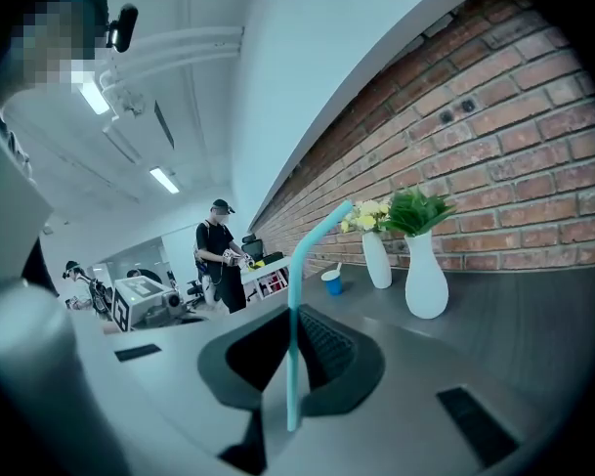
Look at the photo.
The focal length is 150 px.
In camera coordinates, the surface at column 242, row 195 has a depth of 2562mm.
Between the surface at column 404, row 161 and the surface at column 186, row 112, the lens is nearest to the surface at column 404, row 161.
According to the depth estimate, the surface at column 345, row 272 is 741mm from the camera.
